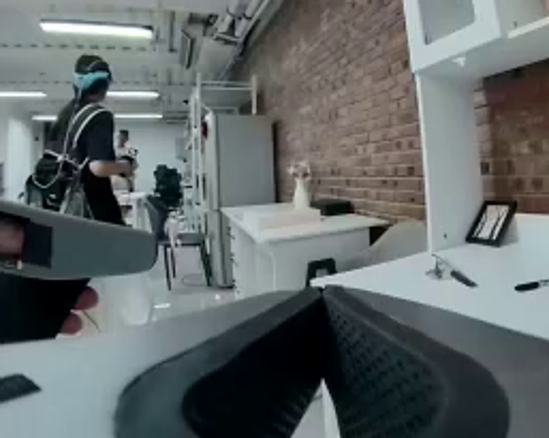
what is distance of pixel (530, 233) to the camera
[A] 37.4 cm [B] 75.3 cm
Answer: B
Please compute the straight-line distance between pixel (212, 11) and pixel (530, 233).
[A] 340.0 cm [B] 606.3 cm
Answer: A
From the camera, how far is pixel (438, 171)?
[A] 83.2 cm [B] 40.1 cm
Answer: A
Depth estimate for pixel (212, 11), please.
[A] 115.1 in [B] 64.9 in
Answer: A
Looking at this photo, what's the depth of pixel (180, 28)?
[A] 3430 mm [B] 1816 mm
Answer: A
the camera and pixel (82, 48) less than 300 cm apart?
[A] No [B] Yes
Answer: A
